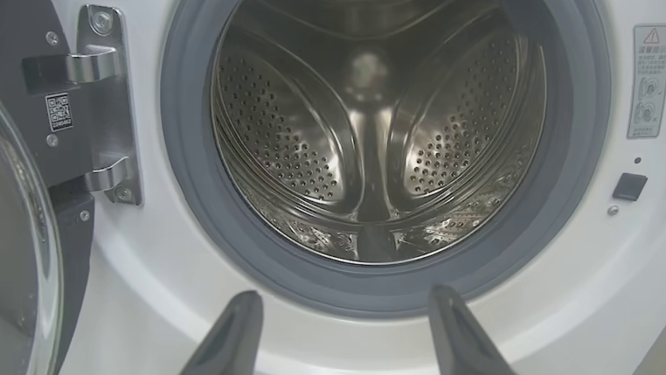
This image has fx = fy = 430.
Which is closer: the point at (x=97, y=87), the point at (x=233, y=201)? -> The point at (x=97, y=87).
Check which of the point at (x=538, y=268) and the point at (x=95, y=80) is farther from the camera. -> The point at (x=538, y=268).
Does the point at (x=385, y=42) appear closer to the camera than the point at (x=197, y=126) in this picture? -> No.
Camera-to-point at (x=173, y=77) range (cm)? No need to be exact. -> 32 centimeters.
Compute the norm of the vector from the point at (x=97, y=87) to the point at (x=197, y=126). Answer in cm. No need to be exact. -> 7 centimeters.
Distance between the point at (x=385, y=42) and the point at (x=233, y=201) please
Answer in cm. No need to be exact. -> 36 centimeters.
